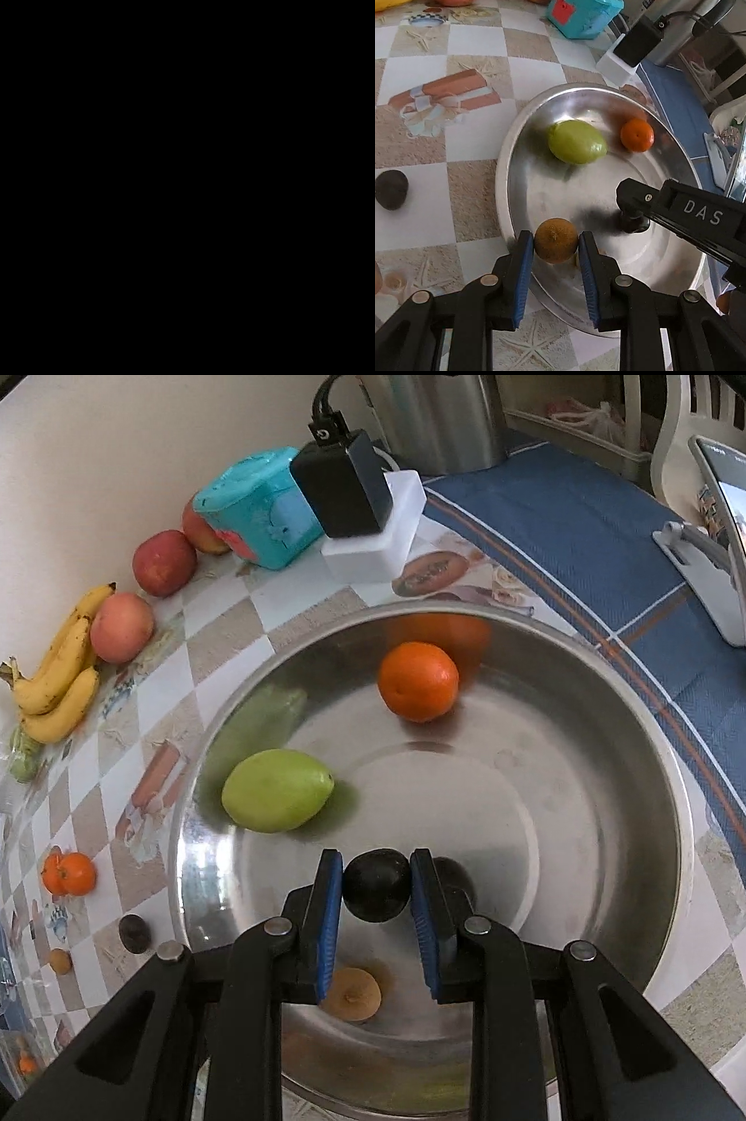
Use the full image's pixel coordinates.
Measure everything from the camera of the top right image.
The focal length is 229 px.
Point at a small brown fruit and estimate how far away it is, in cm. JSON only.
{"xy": [556, 239], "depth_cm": 11.7}
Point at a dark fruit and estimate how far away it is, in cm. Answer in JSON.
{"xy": [390, 189], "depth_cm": 12.1}
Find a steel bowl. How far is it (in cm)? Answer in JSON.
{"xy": [512, 153], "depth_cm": 15.4}
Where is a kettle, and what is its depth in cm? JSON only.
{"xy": [691, 5], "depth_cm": 26.7}
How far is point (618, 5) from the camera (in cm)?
24.4
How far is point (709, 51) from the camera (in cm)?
58.4
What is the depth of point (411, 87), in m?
0.169
